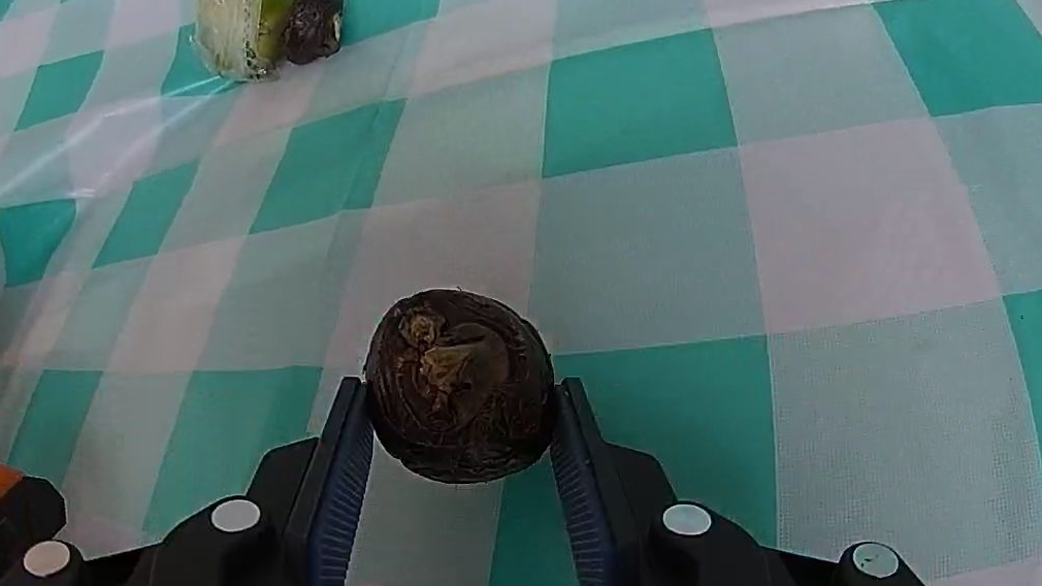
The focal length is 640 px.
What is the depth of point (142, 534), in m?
0.159
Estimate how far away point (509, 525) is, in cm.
12.2
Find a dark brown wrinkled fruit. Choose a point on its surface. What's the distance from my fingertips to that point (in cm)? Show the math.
Where the fingertips would meet: at (465, 416), depth ≈ 12.9 cm
Dark brown wrinkled fruit: at (458, 375), depth ≈ 11.1 cm
Ahead = object depth - fingertip depth = 11.1 - 12.9 = -1.8 cm
Right of the fingertips ≈ -0.1 cm
Down from the fingertips ≈ -1.3 cm
Total distance = √(ahead² + right² + down²) = √((-1.8)² + (-0.1)² + (-1.3)²) = 2.2 cm
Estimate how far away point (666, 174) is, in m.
0.161
